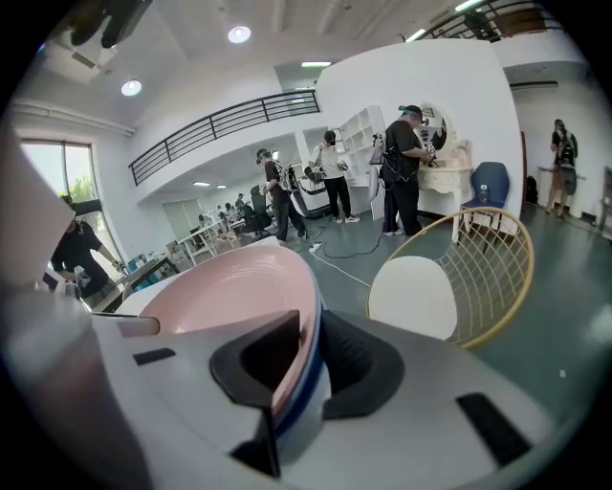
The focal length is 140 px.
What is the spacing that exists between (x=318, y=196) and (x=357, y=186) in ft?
3.583

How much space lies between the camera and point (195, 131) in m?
2.753

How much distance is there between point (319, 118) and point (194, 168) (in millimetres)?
3751

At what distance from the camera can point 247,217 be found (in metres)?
2.514

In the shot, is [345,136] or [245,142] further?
[245,142]

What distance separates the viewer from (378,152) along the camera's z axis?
1.287 meters

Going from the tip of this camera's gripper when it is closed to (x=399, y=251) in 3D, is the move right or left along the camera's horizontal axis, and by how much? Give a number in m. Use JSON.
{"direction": "right", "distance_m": 0.419}

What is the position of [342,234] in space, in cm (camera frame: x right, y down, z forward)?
(50.0, -11.4, 216.8)

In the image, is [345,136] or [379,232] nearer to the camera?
[379,232]

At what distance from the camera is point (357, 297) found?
1.068 m

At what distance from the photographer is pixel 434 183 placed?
46.72 inches

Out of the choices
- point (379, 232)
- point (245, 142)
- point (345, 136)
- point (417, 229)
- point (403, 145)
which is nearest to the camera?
point (403, 145)

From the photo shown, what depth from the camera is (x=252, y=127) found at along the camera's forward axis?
305.8 centimetres

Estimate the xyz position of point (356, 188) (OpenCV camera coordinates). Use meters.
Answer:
(0.884, -1.042, 2.602)

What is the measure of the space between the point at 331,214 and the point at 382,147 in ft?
7.152

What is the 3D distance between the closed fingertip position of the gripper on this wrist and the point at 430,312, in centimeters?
47.7

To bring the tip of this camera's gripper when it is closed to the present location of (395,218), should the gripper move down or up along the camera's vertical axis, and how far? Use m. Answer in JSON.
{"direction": "up", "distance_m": 0.350}

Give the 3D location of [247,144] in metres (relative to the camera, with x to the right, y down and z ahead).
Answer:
(-1.637, -2.565, 3.167)

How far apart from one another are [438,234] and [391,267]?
4.817 feet

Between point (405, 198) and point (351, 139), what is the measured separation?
6.497 feet

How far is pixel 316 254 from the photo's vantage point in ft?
6.111

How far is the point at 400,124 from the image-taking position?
1.036 m

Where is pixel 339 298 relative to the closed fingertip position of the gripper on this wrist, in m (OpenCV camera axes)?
(0.249, 0.398, 1.007)

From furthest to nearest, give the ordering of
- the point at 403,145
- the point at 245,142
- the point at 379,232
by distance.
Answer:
the point at 245,142, the point at 379,232, the point at 403,145

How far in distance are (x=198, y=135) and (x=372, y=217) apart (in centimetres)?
486.7

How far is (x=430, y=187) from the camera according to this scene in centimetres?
125.3

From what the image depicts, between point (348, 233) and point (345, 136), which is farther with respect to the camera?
point (345, 136)
